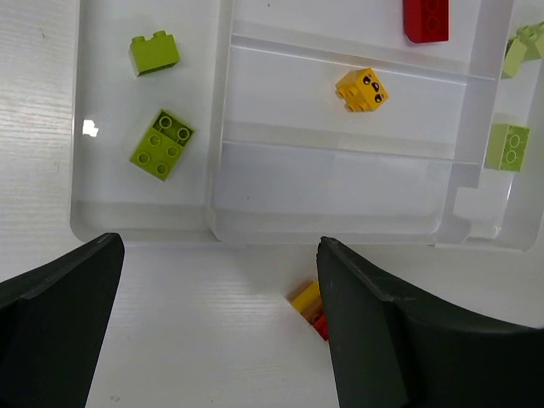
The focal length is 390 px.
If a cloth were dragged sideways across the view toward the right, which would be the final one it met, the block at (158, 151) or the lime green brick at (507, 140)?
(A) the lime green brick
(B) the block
A
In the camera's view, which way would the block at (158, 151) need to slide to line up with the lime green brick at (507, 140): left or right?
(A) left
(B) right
B
